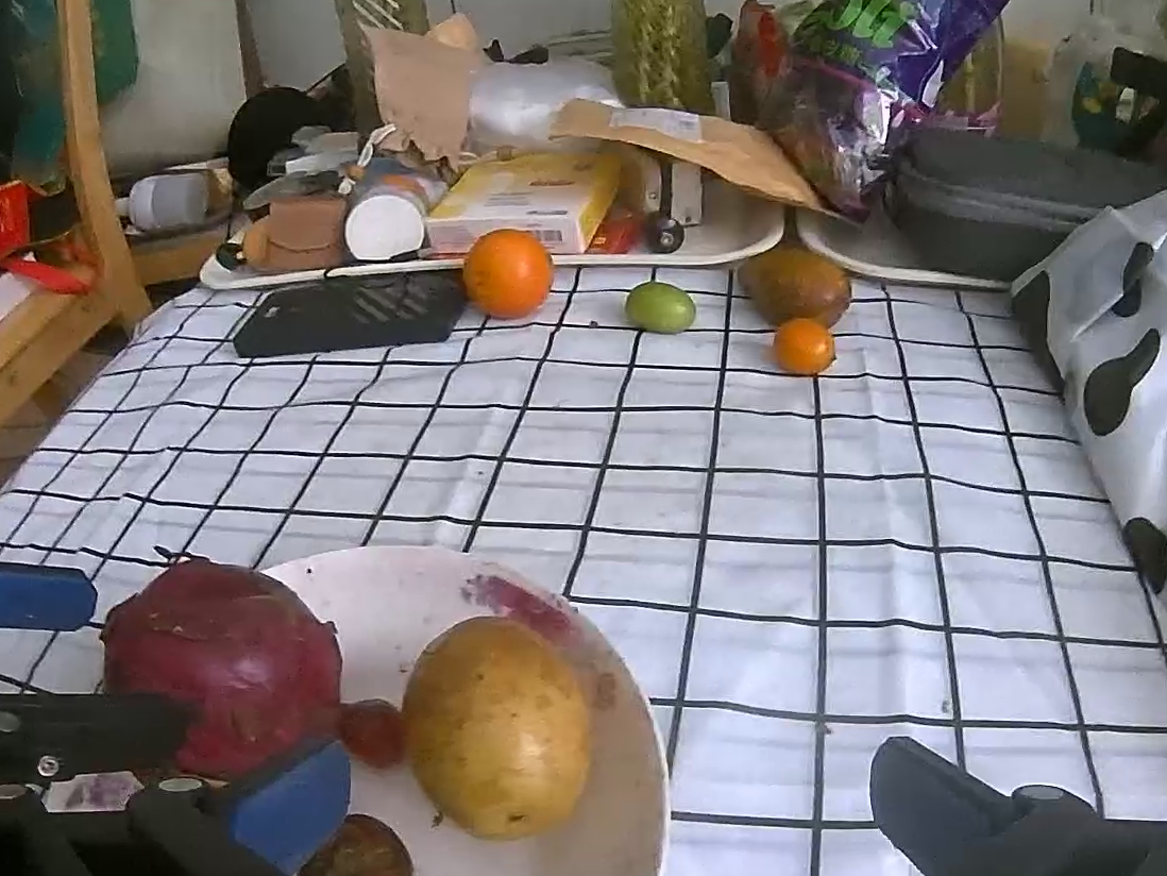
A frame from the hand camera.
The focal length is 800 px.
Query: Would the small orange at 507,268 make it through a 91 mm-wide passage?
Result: Yes
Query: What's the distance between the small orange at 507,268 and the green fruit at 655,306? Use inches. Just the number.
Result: 3.3
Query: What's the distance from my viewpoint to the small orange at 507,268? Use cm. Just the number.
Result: 41.7
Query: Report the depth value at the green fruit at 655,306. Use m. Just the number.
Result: 0.409
